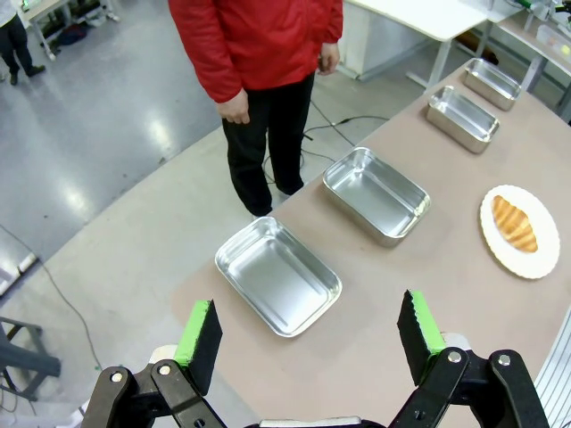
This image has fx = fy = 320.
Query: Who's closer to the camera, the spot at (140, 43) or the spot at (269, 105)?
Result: the spot at (269, 105)
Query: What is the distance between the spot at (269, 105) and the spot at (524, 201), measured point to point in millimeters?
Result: 774 mm
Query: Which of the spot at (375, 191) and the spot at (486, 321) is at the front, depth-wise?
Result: the spot at (486, 321)
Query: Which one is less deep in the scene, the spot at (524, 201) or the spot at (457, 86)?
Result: the spot at (524, 201)
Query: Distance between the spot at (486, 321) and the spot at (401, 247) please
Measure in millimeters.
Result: 213 mm
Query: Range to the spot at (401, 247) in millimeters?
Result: 562 mm
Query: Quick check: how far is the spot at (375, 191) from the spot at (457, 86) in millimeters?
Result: 498 mm
